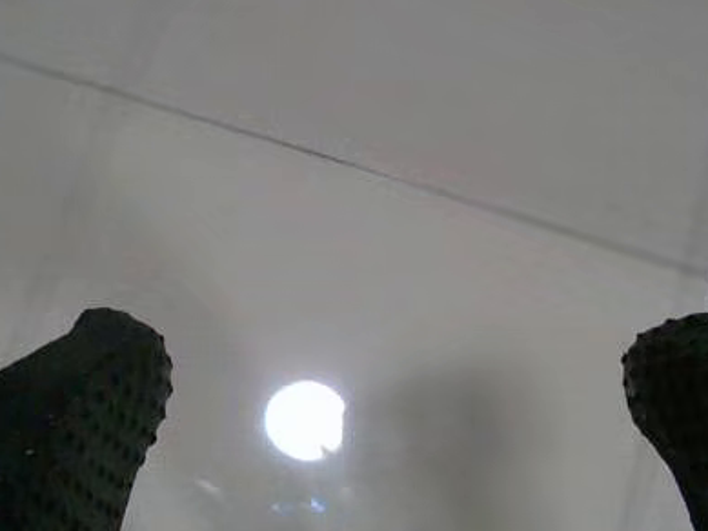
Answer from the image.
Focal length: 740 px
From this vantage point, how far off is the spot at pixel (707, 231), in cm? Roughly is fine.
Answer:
around 65 centimeters
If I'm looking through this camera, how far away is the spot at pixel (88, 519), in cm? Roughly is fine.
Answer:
around 8 centimeters
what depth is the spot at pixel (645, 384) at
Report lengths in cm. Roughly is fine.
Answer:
around 10 centimeters
